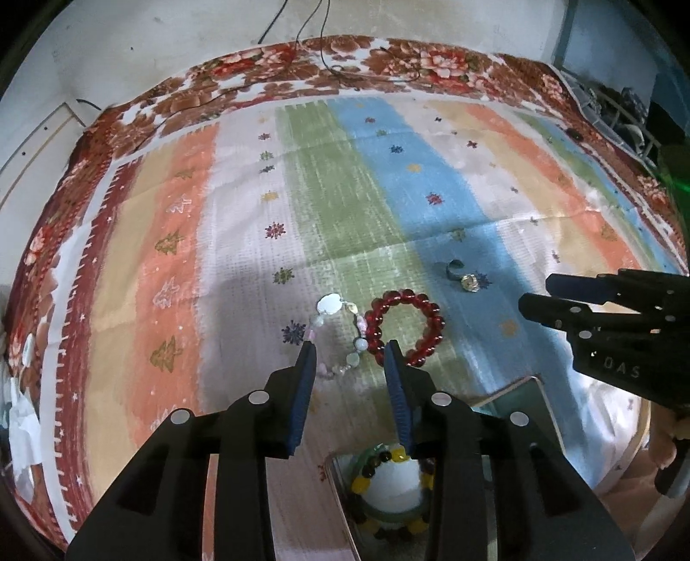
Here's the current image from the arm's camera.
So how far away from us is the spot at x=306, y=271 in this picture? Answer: about 24.9 cm
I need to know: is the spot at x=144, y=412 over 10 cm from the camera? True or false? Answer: true
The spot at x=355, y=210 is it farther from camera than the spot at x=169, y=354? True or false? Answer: true
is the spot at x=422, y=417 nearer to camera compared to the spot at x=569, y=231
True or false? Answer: true
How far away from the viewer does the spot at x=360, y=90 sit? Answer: about 49.6 cm
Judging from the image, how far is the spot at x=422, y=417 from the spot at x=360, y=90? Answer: about 65.0 cm
